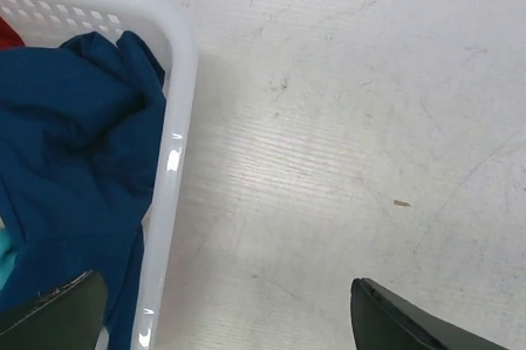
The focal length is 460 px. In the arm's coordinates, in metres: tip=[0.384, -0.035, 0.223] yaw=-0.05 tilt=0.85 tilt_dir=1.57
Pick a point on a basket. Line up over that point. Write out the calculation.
Basket: at (176, 148)
Going straight down, the gripper lands at: (254, 246)
Error right in the picture: about -0.038 m
Error up in the picture: about 0.060 m
Picture right, in the arm's axes = (cos(yaw), sin(yaw)) = (cos(-0.05), sin(-0.05)) = (0.999, -0.050)
Picture up, in the arm's axes = (-sin(yaw), cos(yaw)) = (0.050, 0.999)
Move = error right * picture right + error up * picture up = -0.038 * (0.999, -0.050) + 0.060 * (0.050, 0.999) = (-0.035, 0.062) m
Goal = tip + move = (0.384, -0.035) + (-0.035, 0.062) = (0.349, 0.027) m
Length of the move = sqrt((-0.035)^2 + 0.062^2) = 0.071 m
Already lined up (within 0.02 m)? 0.071 >= 0.02, so no
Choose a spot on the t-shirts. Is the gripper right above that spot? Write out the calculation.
T-shirts: at (68, 136)
Going straight down, the gripper lands at: (254, 246)
Error right in the picture: about -0.105 m
Error up in the picture: about 0.070 m
Picture right, in the arm's axes = (cos(yaw), sin(yaw)) = (cos(-0.05), sin(-0.05)) = (0.999, -0.050)
Picture up, in the arm's axes = (-sin(yaw), cos(yaw)) = (0.050, 0.999)
Move = error right * picture right + error up * picture up = -0.105 * (0.999, -0.050) + 0.070 * (0.050, 0.999) = (-0.101, 0.075) m
Goal = tip + move = (0.384, -0.035) + (-0.101, 0.075) = (0.283, 0.040) m
Length of the move = sqrt((-0.101)^2 + 0.075^2) = 0.126 m
Lined up (within 0.02 m)? 0.126 >= 0.02, so no
